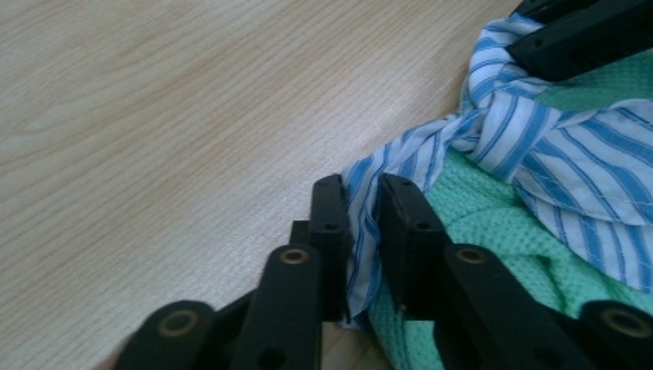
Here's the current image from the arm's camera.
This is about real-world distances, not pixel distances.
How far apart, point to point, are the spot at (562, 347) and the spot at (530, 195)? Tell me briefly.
Roughly 6.8 cm.
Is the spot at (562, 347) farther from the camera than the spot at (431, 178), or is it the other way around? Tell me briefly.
The spot at (431, 178) is the farther one.
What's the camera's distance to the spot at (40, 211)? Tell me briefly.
I'd say 10.3 cm.
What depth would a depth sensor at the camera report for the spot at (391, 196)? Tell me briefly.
It's roughly 8.0 cm from the lens.
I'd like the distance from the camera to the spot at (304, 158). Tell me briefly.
It's about 11.5 cm away.
